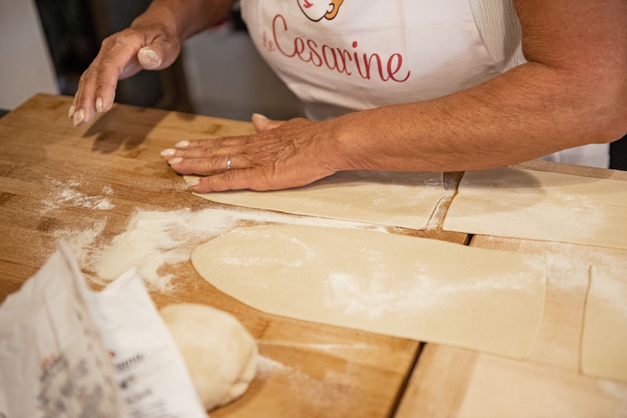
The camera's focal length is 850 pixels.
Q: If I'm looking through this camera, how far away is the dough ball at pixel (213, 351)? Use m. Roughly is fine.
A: 0.74 m
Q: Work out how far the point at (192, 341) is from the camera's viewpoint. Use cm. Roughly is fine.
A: 74 cm
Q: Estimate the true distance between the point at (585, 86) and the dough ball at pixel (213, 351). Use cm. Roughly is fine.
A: 43 cm
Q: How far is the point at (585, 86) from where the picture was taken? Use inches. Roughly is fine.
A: 32 in
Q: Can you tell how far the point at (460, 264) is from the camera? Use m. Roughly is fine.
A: 0.85 m
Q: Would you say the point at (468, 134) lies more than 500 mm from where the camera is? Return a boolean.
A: True
